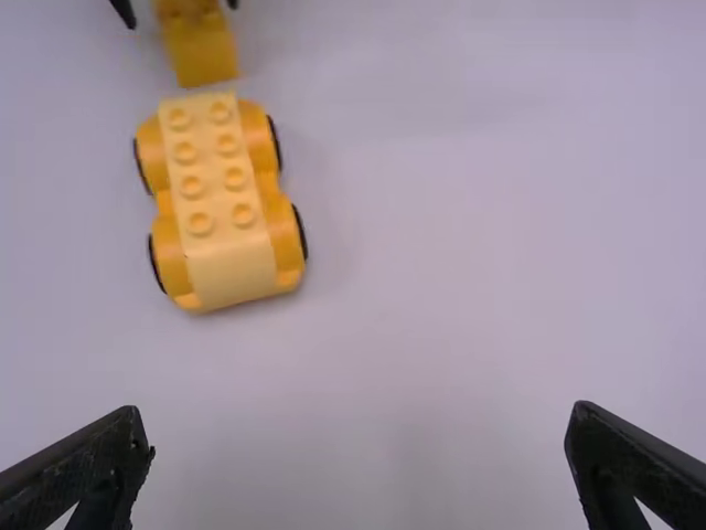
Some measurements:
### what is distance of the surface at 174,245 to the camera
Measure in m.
around 0.163 m

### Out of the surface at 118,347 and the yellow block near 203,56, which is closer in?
the surface at 118,347

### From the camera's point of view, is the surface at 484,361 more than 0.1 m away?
yes

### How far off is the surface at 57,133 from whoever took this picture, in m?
around 0.209 m

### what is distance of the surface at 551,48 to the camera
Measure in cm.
around 27.0 cm

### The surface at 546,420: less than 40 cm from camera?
yes

